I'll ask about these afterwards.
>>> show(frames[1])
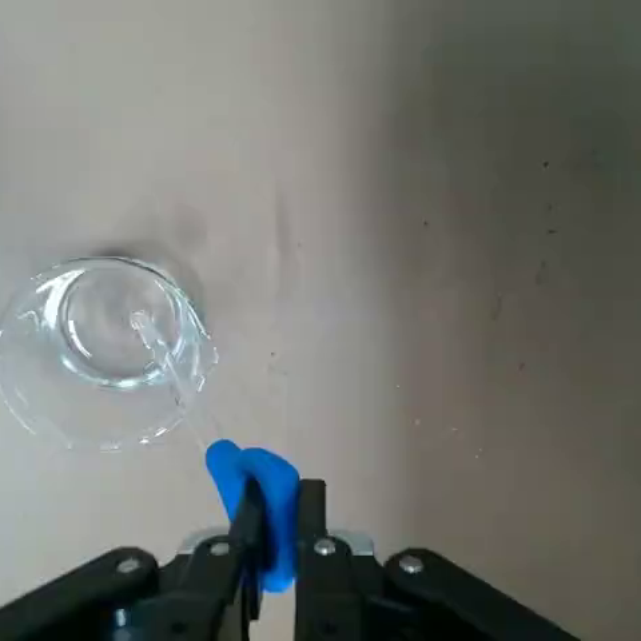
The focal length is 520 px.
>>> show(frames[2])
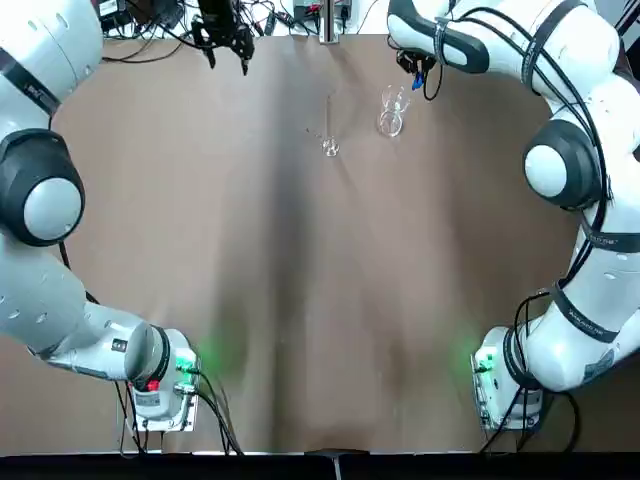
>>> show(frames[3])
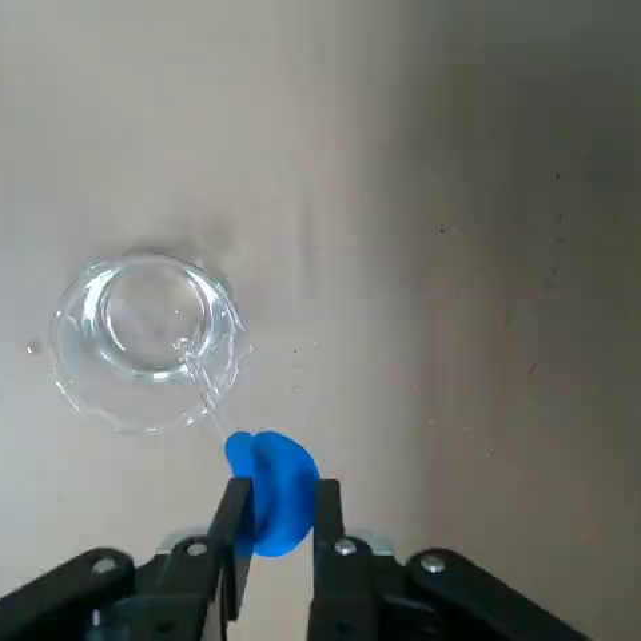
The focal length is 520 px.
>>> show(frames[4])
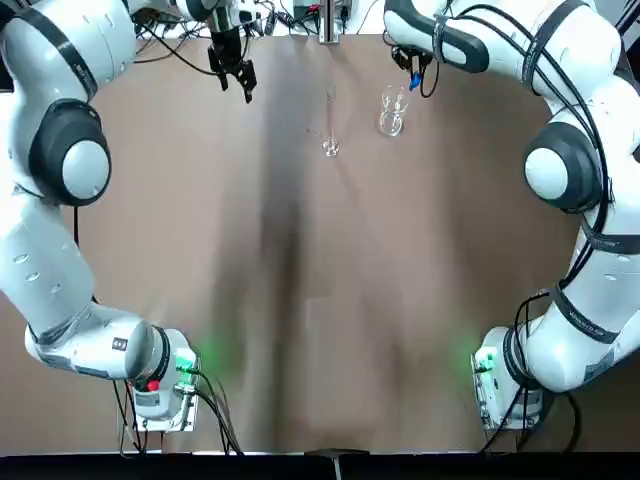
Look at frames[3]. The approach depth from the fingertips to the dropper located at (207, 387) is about 0.231 m.
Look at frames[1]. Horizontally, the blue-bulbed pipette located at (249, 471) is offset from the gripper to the left.
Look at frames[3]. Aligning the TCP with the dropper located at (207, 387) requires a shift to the left.
